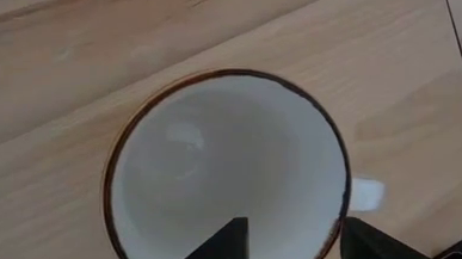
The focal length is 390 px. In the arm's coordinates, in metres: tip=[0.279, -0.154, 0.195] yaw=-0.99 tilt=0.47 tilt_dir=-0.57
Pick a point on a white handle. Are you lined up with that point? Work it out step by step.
White handle: pixel (369, 190)
Spot straight below the gripper: (177, 162)
Gap right in the picture ≈ 0.150 m
Gap up in the picture ≈ -0.030 m
Picture right, in the arm's axes = (cos(yaw), sin(yaw)) = (cos(-0.99), sin(-0.99)) = (0.549, -0.836)
Picture up, in the arm's axes = (-sin(yaw), cos(yaw)) = (0.836, 0.549)
Move = gap right × picture right + gap up × picture up = 0.150 × (0.549, -0.836) + (-0.030) × (0.836, 0.549) = (0.057, -0.142) m
Target = tip + move = (0.279, -0.154) + (0.057, -0.142) = (0.336, -0.296) m
Length of the move = √(0.057² + (-0.142)²) = 0.153 m
Lined up (within 0.02 m)? 0.153 ≥ 0.02, so no
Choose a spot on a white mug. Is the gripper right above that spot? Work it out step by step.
White mug: pixel (196, 146)
Spot straight below the gripper: (177, 162)
Gap right in the picture ≈ 0.012 m
Gap up in the picture ≈ 0.011 m
Picture right, in the arm's axes = (cos(yaw), sin(yaw)) = (cos(-0.99), sin(-0.99)) = (0.549, -0.836)
Picture up, in the arm's axes = (-sin(yaw), cos(yaw)) = (0.836, 0.549)
Move = gap right × picture right + gap up × picture up = 0.012 × (0.549, -0.836) + 0.011 × (0.836, 0.549) = (0.016, -0.004) m
Target = tip + move = (0.279, -0.154) + (0.016, -0.004) = (0.295, -0.158) m
Length of the move = √(0.016² + (-0.004)²) = 0.016 m
Lined up (within 0.02 m)? 0.016 < 0.02, so yes
